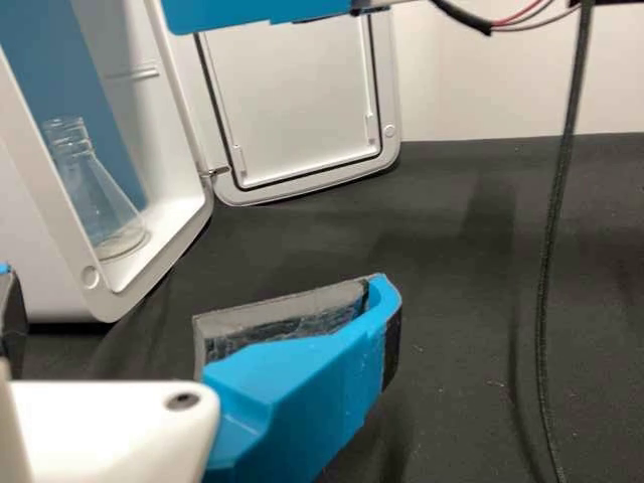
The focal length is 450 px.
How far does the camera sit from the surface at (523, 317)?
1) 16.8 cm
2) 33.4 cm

2) 33.4 cm

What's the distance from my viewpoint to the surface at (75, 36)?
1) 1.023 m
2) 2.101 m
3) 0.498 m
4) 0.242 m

3) 0.498 m

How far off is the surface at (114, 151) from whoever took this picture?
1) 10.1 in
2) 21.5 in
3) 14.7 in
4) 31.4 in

2) 21.5 in

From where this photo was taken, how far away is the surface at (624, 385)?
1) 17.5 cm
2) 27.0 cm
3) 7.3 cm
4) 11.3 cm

2) 27.0 cm

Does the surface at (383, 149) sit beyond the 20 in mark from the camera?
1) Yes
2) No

1) Yes

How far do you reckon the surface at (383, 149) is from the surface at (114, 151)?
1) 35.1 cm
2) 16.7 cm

1) 35.1 cm

